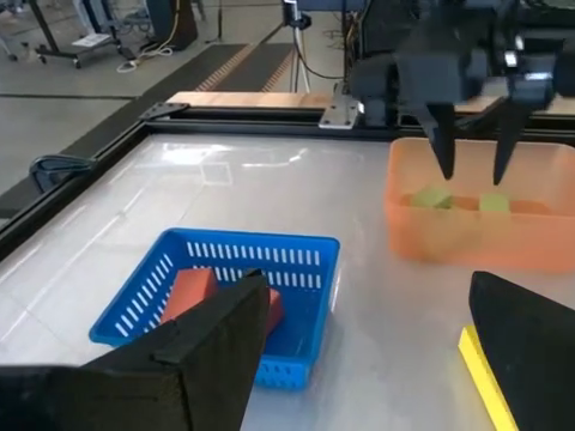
### Would shifting the yellow block @ (470, 346) to the right, in the camera's view, reduce its clearance from the red block @ (278, 317)?
No

### Of the red block @ (278, 317) or the yellow block @ (470, 346), which would a left-moving sweep hit last?
The red block

### If you slide a card upward over the picture from the bottom, which of the green block @ (433, 198) or the yellow block @ (470, 346) disappears sooner?
The yellow block

### If this image were split down the middle into two tiles, which tile would lack the green block @ (433, 198), right or left?
Left

### Looking from the bottom of the picture upward, is the green block @ (433, 198) seen earlier than the yellow block @ (470, 346)?
No

